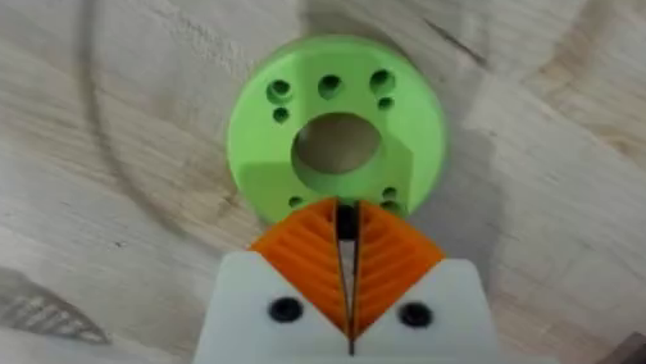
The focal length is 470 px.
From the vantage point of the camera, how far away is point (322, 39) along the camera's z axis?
17.3 centimetres

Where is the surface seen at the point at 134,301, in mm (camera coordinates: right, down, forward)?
(-101, 64, 253)

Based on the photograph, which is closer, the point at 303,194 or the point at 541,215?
the point at 303,194

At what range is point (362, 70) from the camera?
0.557 ft

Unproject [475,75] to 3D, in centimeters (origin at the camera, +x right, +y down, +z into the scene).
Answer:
(6.3, -4.4, 19.2)

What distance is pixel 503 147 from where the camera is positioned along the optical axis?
0.208 metres

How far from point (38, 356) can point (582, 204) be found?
1.009ft

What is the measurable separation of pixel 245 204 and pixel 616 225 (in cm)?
18.4

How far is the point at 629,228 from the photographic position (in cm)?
23.0

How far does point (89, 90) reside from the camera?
0.195 m

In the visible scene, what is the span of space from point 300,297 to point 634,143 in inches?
6.58

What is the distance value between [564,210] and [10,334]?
302 mm

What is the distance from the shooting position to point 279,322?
0.448 feet

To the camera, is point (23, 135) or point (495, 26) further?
point (23, 135)

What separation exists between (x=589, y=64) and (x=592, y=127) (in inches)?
1.16

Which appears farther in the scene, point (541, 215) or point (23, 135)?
point (541, 215)

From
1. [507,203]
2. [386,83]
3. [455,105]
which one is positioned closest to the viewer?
[386,83]

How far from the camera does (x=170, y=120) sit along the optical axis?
0.201 metres

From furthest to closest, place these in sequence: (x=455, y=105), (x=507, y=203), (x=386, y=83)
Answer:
(x=507, y=203) → (x=455, y=105) → (x=386, y=83)

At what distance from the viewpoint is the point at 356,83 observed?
0.566 ft

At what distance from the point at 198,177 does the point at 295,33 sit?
7.9cm

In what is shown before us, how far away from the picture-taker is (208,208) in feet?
0.734

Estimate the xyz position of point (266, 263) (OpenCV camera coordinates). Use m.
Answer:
(-0.019, 0.027, 0.158)
